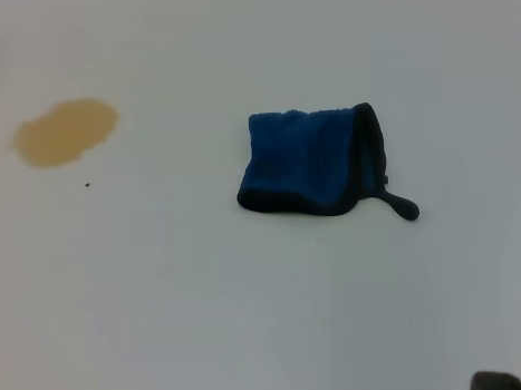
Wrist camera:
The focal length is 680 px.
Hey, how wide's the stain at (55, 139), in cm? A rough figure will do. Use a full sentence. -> From the image, the width of the stain at (55, 139) is estimated at 9 centimetres.
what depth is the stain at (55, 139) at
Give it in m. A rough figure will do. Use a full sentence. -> The distance between the lens and the stain at (55, 139) is 0.61 metres.
